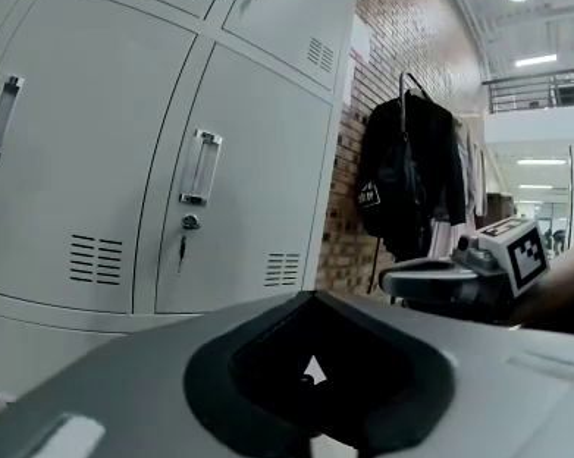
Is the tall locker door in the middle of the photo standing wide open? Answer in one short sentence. No, that locker door is shut.
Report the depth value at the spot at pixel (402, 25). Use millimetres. 1147mm
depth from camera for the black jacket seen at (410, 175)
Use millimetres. 762mm
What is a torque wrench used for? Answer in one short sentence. It is used to tighten a bolt or nut to a set amount of turning force.
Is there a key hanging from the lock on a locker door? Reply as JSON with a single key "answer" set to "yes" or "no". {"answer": "yes"}
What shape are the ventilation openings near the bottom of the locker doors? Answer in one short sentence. They are narrow horizontal slots.
